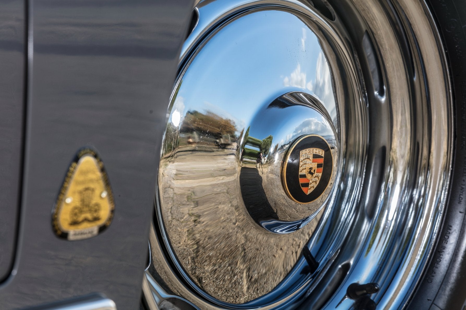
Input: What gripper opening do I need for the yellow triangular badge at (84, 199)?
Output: 1.8 inches
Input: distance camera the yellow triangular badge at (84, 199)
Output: 18.7 inches
